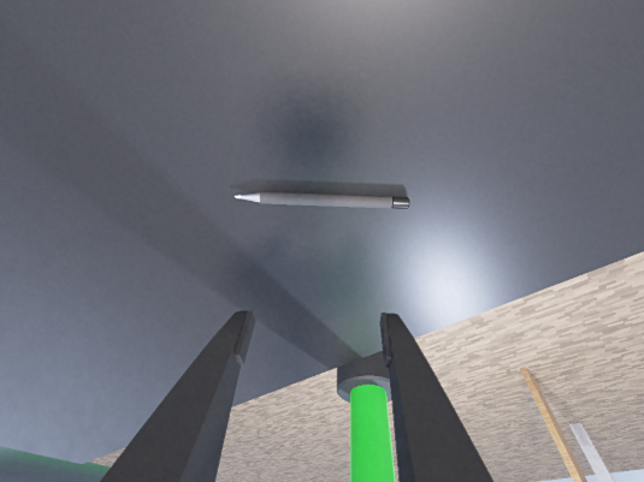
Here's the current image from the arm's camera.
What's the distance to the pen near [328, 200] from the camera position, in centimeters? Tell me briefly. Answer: From the lens, the pen near [328, 200] is about 21.7 cm away.
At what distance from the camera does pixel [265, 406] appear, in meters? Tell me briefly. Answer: Seen from the camera, pixel [265, 406] lies at a depth of 2.069 m.
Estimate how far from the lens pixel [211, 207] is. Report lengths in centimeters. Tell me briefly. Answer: The camera is separated from pixel [211, 207] by 23.9 cm.
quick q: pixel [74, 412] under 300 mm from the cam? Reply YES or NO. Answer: NO
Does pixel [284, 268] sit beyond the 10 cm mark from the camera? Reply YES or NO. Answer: YES
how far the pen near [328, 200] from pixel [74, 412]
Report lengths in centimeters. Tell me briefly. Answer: Straight-line distance, the pen near [328, 200] to pixel [74, 412]: 66.8 cm.
